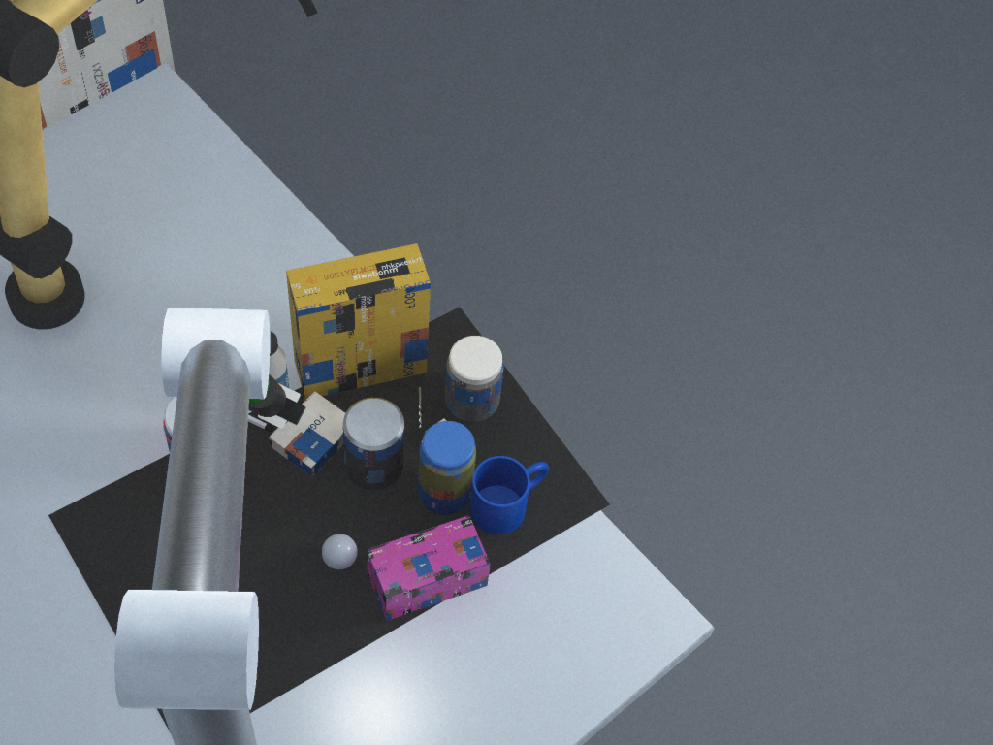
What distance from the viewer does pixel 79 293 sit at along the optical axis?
202.1cm

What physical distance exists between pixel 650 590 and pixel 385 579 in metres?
0.329

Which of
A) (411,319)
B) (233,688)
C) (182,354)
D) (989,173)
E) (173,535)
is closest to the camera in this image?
(233,688)

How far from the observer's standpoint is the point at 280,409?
168.0cm

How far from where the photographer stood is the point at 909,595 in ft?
8.451

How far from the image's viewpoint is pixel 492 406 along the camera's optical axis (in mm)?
1971

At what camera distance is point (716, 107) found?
312.2 centimetres

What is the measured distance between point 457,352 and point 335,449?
0.199 m

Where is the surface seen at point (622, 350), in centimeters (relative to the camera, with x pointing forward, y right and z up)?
(279.8, 22.8, 4.0)

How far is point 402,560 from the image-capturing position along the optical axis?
1.810 meters

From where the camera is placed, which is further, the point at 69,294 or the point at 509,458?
the point at 69,294

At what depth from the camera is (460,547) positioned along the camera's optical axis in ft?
5.981

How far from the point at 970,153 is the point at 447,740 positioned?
6.161ft

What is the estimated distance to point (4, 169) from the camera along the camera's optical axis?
1.809 metres

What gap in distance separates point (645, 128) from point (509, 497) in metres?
1.346

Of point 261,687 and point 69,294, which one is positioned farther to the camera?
point 69,294

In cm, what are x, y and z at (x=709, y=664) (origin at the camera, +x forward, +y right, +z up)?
(249.0, 34.4, -47.1)

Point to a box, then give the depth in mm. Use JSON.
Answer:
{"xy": [360, 320], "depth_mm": 1874}
